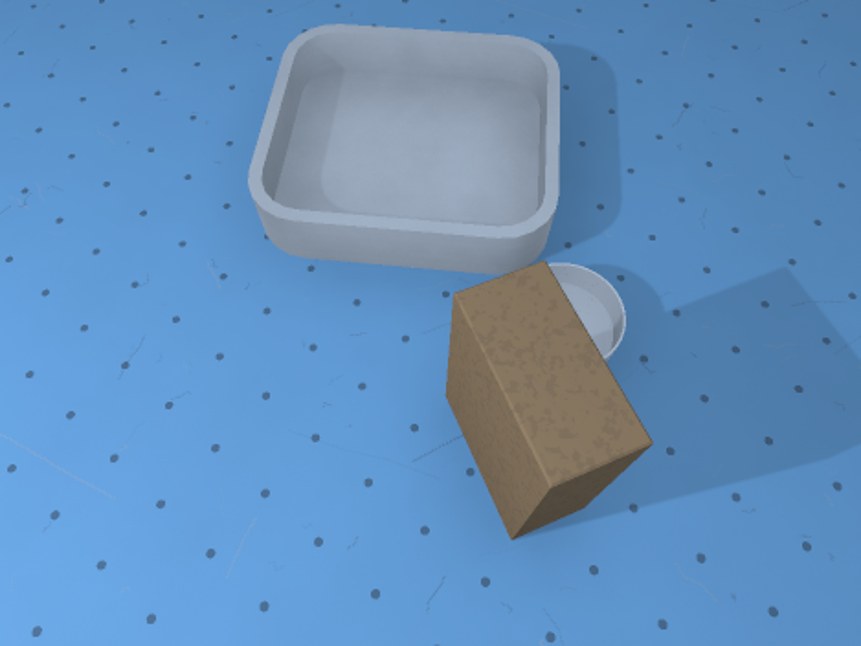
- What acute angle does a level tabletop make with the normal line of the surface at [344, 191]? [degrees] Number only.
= 90
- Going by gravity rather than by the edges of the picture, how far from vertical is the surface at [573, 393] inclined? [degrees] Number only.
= 90
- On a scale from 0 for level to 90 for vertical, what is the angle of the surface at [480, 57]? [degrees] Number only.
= 90
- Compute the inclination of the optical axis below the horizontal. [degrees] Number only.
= 64
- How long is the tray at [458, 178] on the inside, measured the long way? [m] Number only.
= 0.14
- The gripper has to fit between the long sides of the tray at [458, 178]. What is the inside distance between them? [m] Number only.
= 0.12
